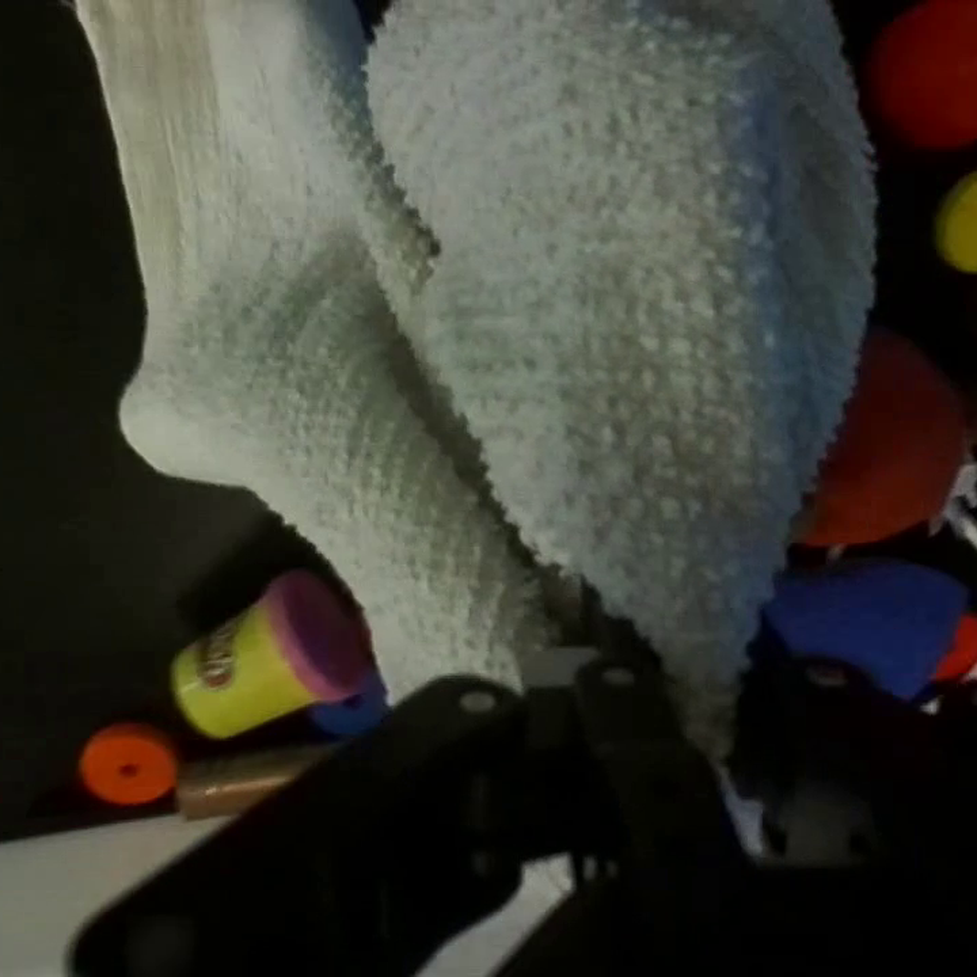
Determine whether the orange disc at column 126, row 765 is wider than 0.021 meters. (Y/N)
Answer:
Y
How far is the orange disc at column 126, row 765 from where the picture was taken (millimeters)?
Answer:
Roughly 409 millimeters from the viewpoint.
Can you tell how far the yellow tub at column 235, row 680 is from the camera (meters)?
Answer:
About 0.354 meters.
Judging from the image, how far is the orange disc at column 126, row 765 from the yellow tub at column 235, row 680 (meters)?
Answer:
That's roughly 0.092 meters.
